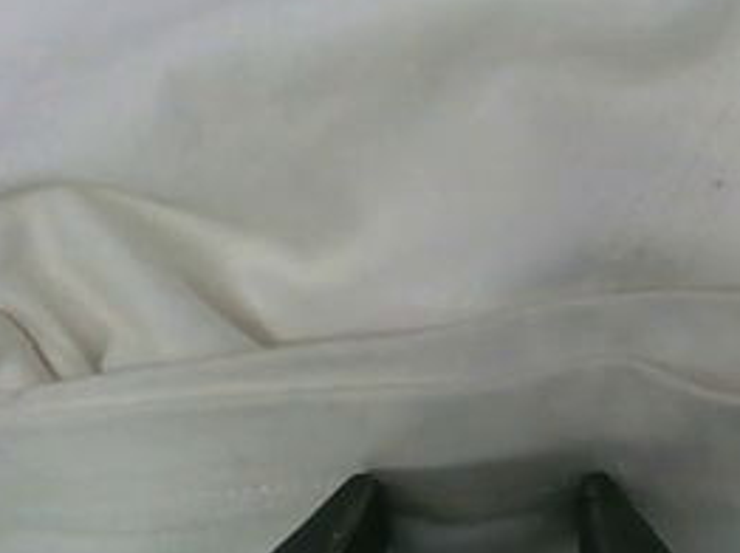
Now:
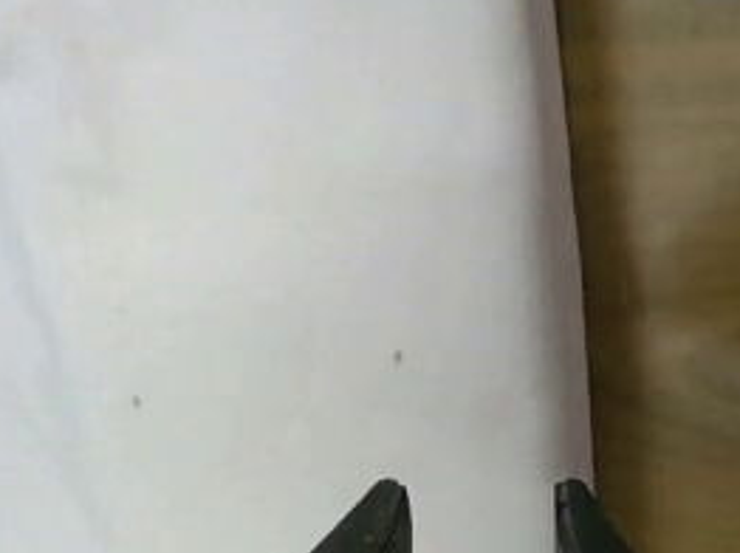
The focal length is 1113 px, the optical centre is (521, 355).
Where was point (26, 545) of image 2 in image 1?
out of view
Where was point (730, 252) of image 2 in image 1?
out of view
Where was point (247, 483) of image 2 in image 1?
out of view
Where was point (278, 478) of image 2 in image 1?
out of view
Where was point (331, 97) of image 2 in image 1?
out of view
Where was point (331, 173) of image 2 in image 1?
out of view
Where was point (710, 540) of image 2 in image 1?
out of view
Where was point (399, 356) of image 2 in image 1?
out of view
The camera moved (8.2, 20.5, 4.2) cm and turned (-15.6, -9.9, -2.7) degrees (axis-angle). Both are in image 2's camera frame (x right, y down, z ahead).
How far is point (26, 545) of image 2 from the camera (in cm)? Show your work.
Same point in image 1: out of view, so can't triangulate
Estimated depth ~ 26.3 cm
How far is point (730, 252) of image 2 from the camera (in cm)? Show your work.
Same point in image 1: out of view, so can't triangulate
Estimated depth ~ 16.5 cm
